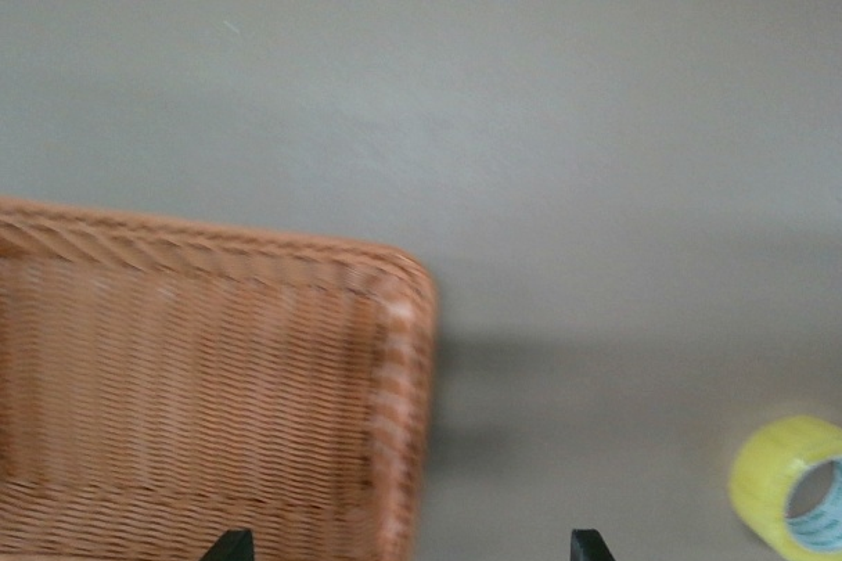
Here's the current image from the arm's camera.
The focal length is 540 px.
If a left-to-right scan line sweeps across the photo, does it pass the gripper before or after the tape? before
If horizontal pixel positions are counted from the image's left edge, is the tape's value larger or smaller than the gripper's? larger
